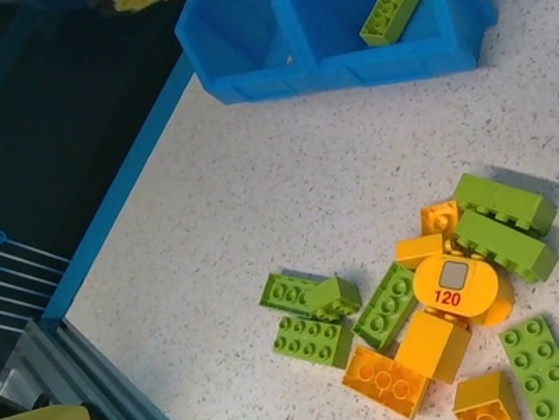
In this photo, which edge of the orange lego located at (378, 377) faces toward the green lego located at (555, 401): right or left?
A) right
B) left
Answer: A) right
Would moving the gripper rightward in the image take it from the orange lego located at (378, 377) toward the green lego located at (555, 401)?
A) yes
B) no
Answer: A) yes
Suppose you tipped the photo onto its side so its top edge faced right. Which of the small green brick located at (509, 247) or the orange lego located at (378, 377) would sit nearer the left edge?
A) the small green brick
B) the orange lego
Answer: B) the orange lego
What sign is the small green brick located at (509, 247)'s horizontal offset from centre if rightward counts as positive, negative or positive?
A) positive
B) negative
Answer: A) positive
